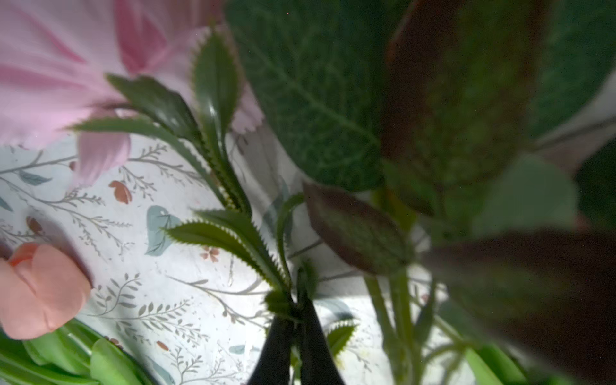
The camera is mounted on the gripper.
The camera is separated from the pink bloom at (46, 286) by 10.9 cm.
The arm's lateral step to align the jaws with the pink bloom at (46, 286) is 12.9 cm left.
